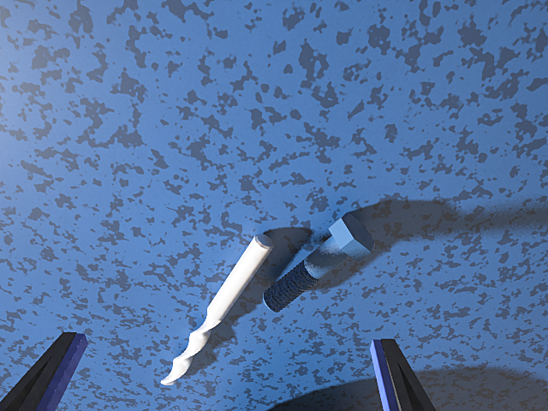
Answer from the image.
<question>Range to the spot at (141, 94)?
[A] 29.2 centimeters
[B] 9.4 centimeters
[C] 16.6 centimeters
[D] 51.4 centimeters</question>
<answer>[B]</answer>
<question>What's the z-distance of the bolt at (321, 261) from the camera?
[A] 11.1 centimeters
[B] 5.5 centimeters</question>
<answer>[A]</answer>
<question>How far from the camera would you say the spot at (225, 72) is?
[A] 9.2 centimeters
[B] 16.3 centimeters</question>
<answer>[A]</answer>
